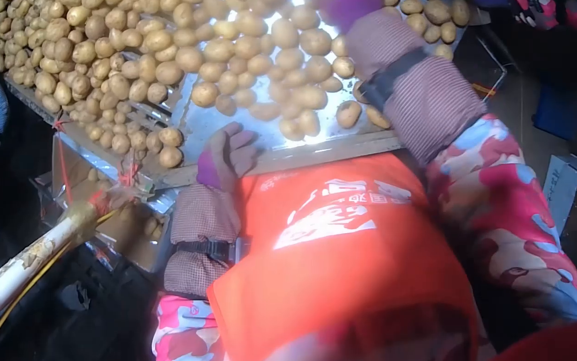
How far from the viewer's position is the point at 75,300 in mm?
1774

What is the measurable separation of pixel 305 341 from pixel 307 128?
39.9cm

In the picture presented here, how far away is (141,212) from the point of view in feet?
2.460

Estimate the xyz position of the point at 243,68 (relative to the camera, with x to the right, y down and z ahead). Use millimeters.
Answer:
(-78, -196, 465)

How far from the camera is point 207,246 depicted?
0.405 meters

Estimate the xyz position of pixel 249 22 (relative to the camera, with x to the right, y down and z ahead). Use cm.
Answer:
(-6.5, -27.1, 43.1)

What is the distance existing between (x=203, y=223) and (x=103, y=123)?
0.352 m

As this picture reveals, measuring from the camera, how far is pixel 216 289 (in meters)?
0.226

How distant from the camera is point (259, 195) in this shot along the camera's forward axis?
0.512m

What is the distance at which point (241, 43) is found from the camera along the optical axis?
439 millimetres

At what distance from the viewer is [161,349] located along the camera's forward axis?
0.298 meters

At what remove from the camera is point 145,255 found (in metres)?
0.756

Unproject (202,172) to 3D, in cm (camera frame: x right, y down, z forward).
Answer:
(-14.4, -1.3, 45.9)

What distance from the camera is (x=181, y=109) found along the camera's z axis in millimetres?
523
